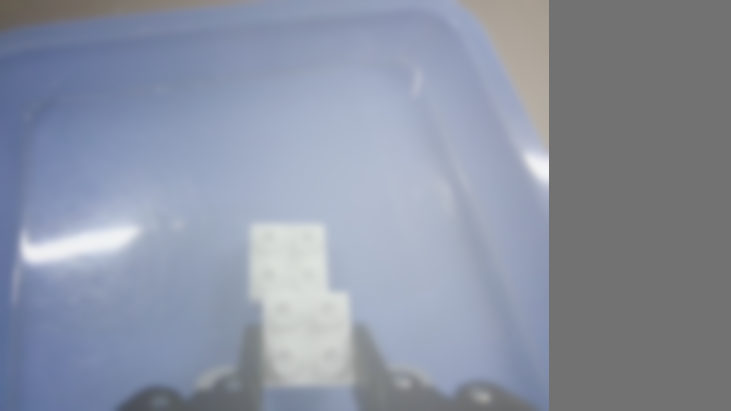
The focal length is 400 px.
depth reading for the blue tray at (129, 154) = 0.205 m
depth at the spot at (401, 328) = 0.177 m
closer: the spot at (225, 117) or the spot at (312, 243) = The spot at (312, 243)
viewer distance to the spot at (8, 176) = 0.191 m
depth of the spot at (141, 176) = 0.201 m
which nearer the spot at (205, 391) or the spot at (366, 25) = The spot at (205, 391)
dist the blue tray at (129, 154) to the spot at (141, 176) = 0.015 m
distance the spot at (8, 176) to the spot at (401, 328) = 0.197 m
